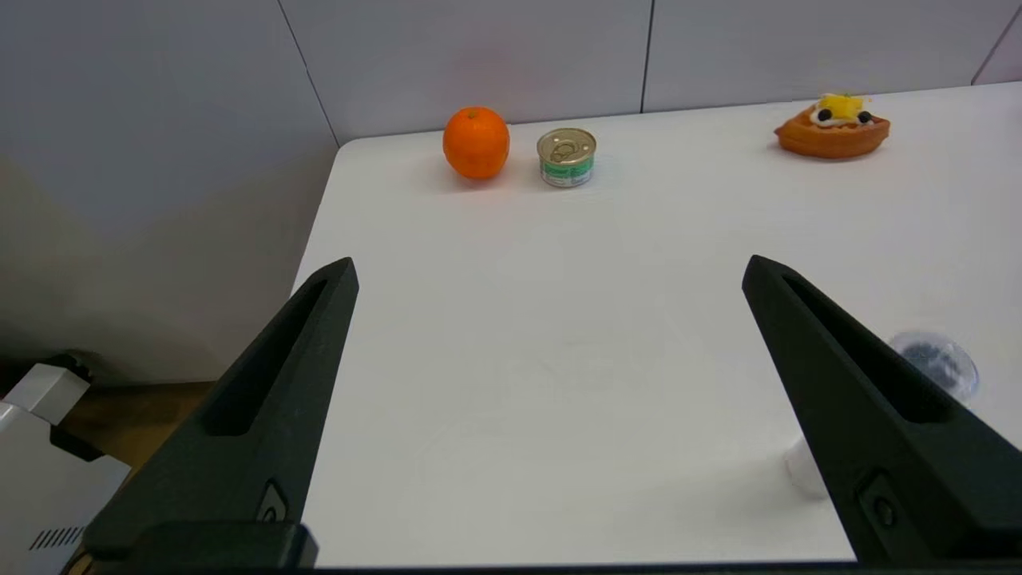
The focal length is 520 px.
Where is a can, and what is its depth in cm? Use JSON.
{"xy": [565, 146], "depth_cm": 57.2}
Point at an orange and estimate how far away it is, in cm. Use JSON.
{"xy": [477, 138], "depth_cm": 55.1}
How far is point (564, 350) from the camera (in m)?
0.444
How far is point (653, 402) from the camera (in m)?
0.406
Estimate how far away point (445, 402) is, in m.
0.423
